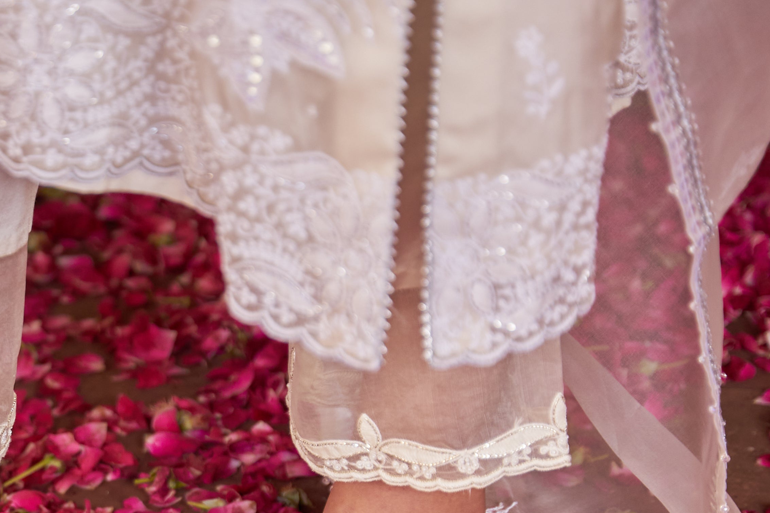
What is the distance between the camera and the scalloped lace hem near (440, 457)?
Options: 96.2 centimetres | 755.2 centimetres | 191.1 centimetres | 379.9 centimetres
96.2 centimetres
